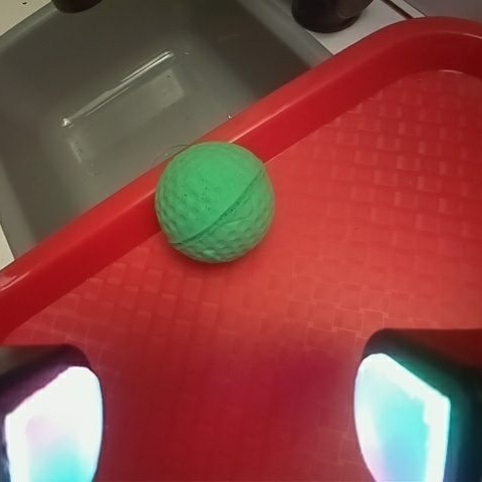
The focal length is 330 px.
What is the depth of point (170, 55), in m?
0.229
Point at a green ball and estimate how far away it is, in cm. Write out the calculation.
Position in the image: (214, 193)
Edges: (214, 142), (214, 262)
Size in the image = 262 - 142 = 120 px
True size: about 4.1 cm
Depth = focal length * true size / size in the image = 330 * 4.1 / 120 = 11.3 cm
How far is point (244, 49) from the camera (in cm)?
19.8
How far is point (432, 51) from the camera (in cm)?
14.0
